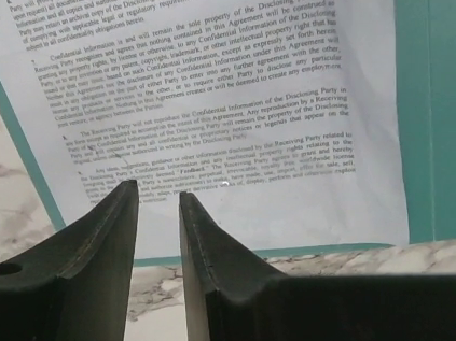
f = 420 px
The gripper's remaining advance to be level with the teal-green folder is 2.8 inches.
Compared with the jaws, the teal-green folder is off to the right.
